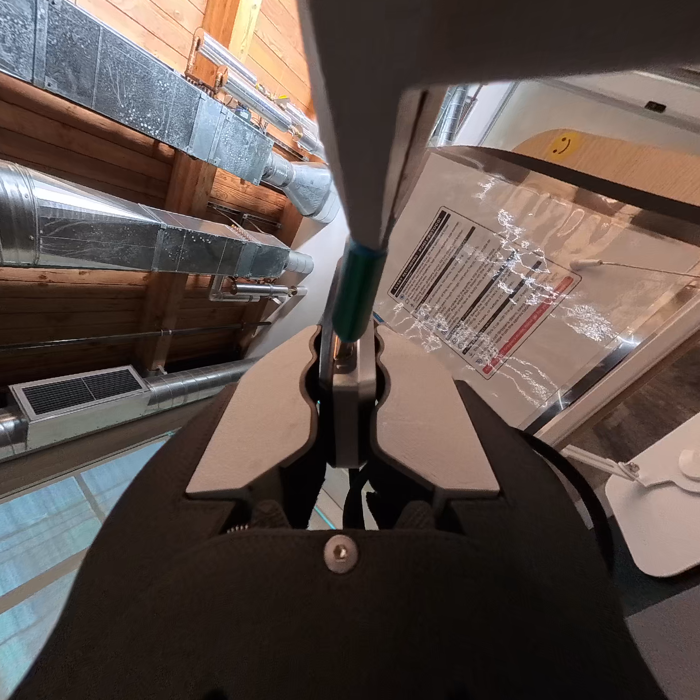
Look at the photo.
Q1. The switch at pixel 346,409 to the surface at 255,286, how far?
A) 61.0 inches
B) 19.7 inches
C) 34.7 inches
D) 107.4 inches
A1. D)

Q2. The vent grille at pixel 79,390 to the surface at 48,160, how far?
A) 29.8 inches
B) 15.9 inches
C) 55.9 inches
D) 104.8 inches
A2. C)

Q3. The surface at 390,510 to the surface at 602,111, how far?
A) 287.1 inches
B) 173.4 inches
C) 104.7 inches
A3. B)

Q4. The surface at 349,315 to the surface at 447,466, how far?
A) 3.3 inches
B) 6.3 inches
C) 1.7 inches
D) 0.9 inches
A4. C)

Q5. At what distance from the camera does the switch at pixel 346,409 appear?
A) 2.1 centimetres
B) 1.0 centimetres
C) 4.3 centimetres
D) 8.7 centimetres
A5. D)

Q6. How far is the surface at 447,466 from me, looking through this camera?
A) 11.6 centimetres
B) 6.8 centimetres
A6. B)

